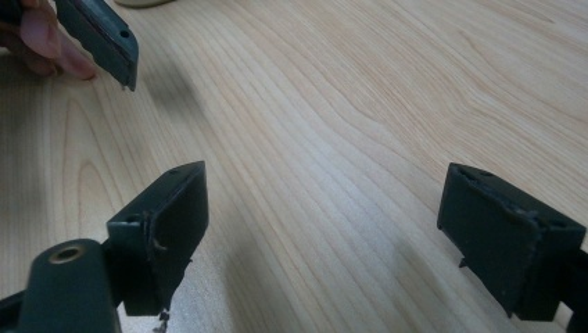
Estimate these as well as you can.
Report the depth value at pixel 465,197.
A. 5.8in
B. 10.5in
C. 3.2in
C
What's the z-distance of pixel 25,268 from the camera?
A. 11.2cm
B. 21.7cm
A
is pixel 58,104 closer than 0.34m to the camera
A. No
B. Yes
B
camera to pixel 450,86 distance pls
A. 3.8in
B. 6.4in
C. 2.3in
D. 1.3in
B
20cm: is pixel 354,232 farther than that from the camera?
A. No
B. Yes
A
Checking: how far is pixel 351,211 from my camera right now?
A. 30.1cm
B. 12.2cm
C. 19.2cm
B
